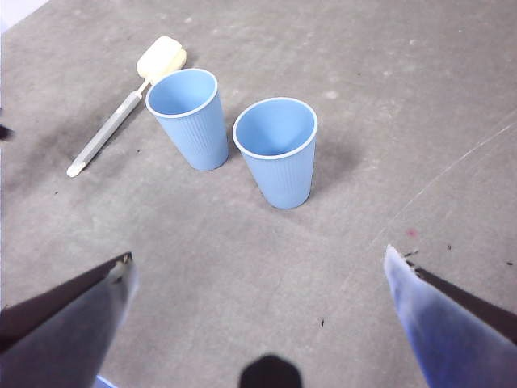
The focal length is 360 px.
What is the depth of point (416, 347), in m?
0.112
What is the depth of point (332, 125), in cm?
48.0
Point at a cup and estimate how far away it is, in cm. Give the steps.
Location: (275, 131)
Endpoints: (267, 201), (278, 98)
Size in the image = sqrt((278 - 267)**2 + (201 - 98)**2) = 104 px
Real size ~ 11.5 cm
Distance = focal length * real size / size in the image = 360 * 11.5 / 104 = 39.8 cm
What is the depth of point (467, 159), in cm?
41.4
